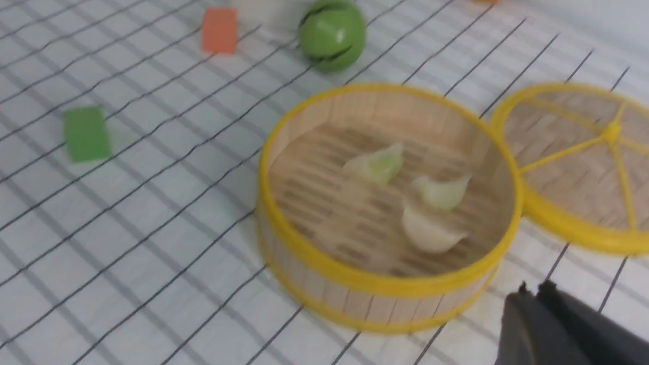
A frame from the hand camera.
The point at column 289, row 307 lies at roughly 17 inches from the camera.
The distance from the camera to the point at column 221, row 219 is 19 inches.
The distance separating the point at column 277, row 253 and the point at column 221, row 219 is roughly 3 inches.
